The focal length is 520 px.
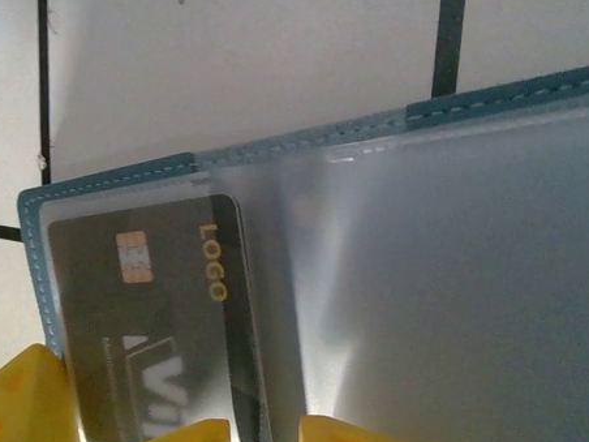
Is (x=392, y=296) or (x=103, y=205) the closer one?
(x=392, y=296)

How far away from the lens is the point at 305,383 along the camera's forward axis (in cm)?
10.1

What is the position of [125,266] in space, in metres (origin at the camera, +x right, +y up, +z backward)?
(-0.036, -0.010, -0.107)

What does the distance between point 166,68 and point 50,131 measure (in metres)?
0.041

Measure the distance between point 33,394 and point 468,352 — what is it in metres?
0.090

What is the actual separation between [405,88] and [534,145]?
23 millimetres

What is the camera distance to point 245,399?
101 mm

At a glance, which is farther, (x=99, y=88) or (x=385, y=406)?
(x=99, y=88)

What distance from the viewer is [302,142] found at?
0.332 ft

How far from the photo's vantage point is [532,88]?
3.30 inches

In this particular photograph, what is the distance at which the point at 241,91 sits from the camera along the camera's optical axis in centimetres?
10.7

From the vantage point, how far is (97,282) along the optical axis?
112 mm

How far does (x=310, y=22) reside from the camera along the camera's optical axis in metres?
0.099

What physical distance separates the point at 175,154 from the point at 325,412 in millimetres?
64

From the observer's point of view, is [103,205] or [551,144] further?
[103,205]

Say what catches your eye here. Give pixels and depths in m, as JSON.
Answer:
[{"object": "card holder", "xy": [488, 327], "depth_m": 0.084}]

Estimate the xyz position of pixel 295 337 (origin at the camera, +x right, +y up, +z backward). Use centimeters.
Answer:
(0.0, -2.3, -10.1)

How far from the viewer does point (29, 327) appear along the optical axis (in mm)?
141
